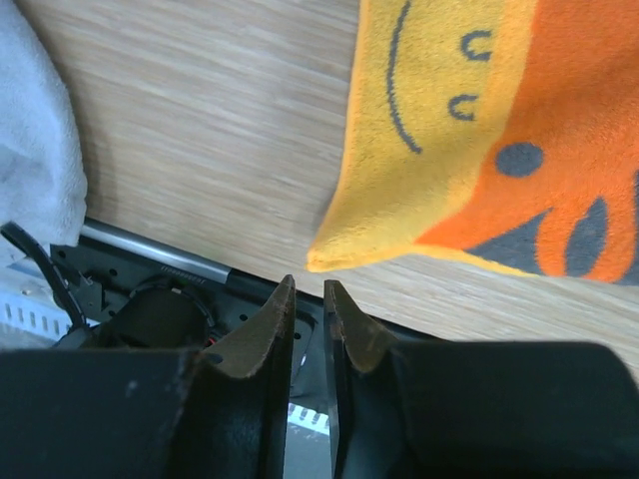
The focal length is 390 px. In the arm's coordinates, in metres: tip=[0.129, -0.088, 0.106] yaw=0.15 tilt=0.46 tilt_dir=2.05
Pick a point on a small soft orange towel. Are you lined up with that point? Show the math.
Small soft orange towel: at (491, 149)
Spot straight below the gripper: (338, 204)
Offset right in the picture ≈ 0.080 m
Offset up in the picture ≈ 0.037 m
Picture right, in the arm's axes = (cos(yaw), sin(yaw)) = (cos(0.15), sin(0.15)) = (0.989, 0.149)
Picture up, in the arm's axes = (-sin(yaw), cos(yaw)) = (-0.149, 0.989)
Move = offset right × picture right + offset up × picture up = 0.080 × (0.989, 0.149) + 0.037 × (-0.149, 0.989) = (0.074, 0.049) m
New position = tip + move = (0.129, -0.088) + (0.074, 0.049) = (0.203, -0.039) m
Distance to move = √(0.074² + 0.049²) = 0.089 m
Lined up (within 0.02 m)? 0.089 ≥ 0.02, so no
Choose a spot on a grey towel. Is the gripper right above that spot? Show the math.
Grey towel: at (43, 180)
Spot straight below the gripper: (338, 204)
Offset right in the picture ≈ -0.179 m
Offset up in the picture ≈ 0.012 m
Picture right, in the arm's axes = (cos(yaw), sin(yaw)) = (cos(0.15), sin(0.15)) = (0.989, 0.149)
Picture up, in the arm's axes = (-sin(yaw), cos(yaw)) = (-0.149, 0.989)
Move = offset right × picture right + offset up × picture up = -0.179 × (0.989, 0.149) + 0.012 × (-0.149, 0.989) = (-0.179, -0.015) m
New position = tip + move = (0.129, -0.088) + (-0.179, -0.015) = (-0.050, -0.103) m
Distance to move = √((-0.179)² + (-0.015)²) = 0.180 m
Lined up (within 0.02 m)? 0.180 ≥ 0.02, so no
